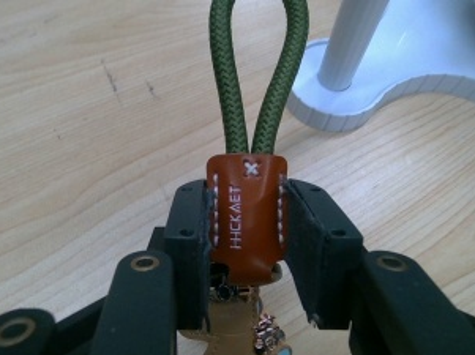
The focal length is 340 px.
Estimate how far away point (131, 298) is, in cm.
6.2
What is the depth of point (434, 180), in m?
0.191
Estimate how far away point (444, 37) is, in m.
0.213
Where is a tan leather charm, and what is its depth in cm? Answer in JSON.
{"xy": [246, 177], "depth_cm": 9.5}
